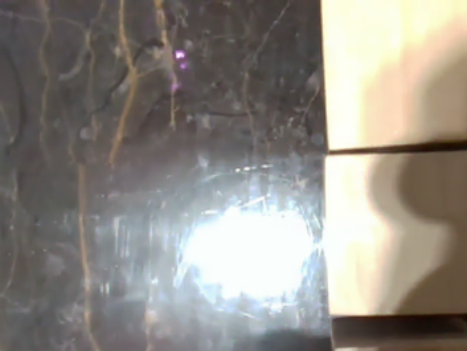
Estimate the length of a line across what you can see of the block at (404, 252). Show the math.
True size ≈ 5.0 cm
Endpoints: (401, 154), (406, 314)
Size in pixels = √((406 − 401)² + (314 − 154)²) = 160 px
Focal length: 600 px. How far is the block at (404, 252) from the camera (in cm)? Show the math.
Depth = focal length × true size / size in pixels = 600 × 5.0 / 160 = 18.8 cm
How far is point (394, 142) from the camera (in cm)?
18.6
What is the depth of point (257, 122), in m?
0.235
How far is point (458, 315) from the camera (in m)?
0.196
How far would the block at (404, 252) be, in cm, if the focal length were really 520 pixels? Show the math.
Depth = focal length × true size / size in pixels = 520 × 5.0 / 160 = 16.2 cm
